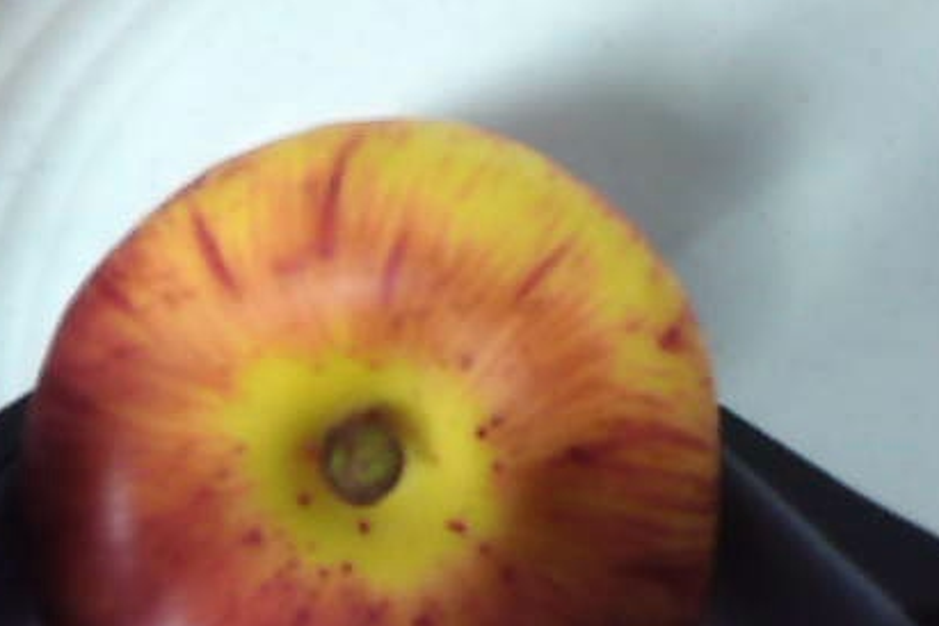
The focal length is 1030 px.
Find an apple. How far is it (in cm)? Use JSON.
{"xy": [378, 398], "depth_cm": 8.6}
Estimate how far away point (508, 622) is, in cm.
8.3
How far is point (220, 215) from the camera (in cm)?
9.1
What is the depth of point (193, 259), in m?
0.089
